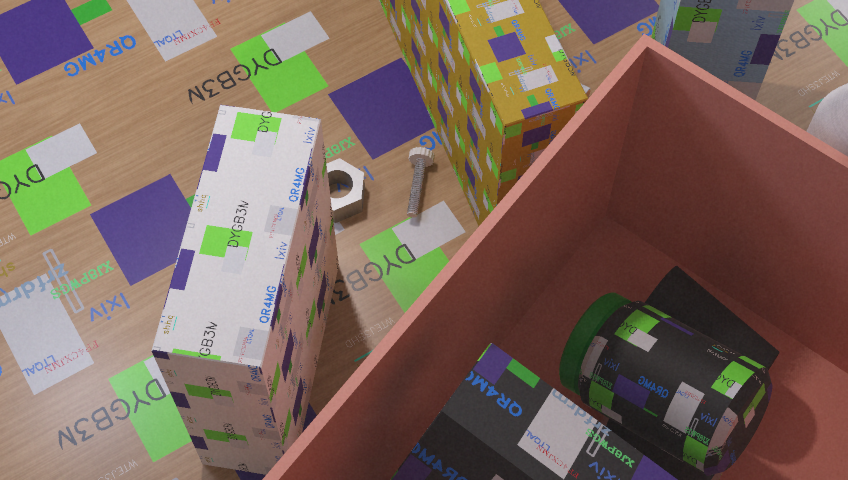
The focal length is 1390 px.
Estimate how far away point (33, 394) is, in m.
0.975
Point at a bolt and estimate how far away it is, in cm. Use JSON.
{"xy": [420, 164], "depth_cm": 104.5}
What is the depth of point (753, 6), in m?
0.908
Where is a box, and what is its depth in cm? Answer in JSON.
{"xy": [251, 289], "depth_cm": 78.9}
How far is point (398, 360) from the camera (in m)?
0.782
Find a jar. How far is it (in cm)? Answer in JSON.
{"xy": [666, 382], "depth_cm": 84.6}
